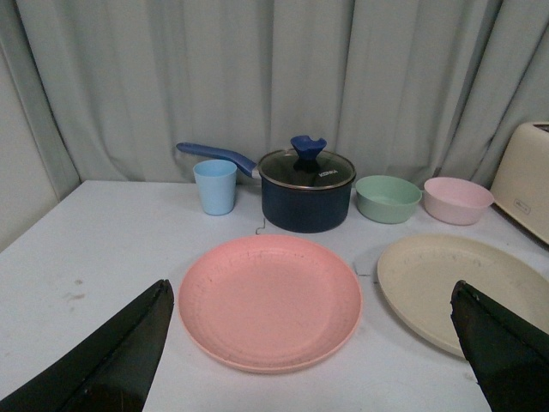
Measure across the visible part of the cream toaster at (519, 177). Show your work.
Real span ≈ 17.5 cm
Opposite edges: (519, 126), (519, 223)
Apparent span = 223 − 126 = 97 px
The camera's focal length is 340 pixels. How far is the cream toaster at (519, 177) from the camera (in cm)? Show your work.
Distance = focal length × real span / apparent span = 340 × 17.5 / 97 = 61.3 cm
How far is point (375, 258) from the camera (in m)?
0.529
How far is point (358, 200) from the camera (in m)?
0.630
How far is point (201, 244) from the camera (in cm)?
55.5
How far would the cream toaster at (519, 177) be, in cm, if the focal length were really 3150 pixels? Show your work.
Distance = focal length × real span / apparent span = 3150 × 17.5 / 97 = 568.3 cm
